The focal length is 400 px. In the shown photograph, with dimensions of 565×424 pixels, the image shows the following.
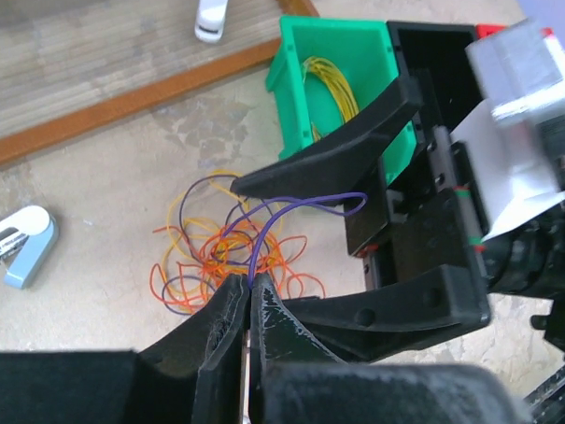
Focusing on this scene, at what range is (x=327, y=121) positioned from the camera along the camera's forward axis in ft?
1.54

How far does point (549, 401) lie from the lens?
469mm

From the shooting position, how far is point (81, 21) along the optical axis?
1.351 ft

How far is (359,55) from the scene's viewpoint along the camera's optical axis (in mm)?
460

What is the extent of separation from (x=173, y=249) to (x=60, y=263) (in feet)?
0.33

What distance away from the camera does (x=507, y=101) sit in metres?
0.14

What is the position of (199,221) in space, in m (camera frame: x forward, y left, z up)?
(0.402, 0.084, -0.010)

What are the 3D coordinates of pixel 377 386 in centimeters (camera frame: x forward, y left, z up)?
(3.2, -0.8, -1.4)

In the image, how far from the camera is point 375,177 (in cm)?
23.4

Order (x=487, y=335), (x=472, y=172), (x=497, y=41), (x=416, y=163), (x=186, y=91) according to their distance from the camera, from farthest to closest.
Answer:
(x=487, y=335) → (x=186, y=91) → (x=416, y=163) → (x=472, y=172) → (x=497, y=41)

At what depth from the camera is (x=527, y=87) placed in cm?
13.3

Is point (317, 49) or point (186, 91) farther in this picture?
point (317, 49)

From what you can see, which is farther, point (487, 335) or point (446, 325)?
point (487, 335)

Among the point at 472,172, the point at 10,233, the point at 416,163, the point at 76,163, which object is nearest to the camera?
the point at 472,172

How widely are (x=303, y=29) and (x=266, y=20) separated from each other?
3.89 inches

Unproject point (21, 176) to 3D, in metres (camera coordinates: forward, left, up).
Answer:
(0.362, 0.242, 0.032)

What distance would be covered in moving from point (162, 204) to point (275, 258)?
12.7 centimetres

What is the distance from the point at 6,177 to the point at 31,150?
0.123ft

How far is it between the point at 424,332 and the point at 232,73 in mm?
345

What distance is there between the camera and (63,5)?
16.14 inches

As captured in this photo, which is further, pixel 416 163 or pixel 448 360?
pixel 448 360

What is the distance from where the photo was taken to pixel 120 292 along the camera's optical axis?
365 millimetres

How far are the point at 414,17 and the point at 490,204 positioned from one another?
0.48m
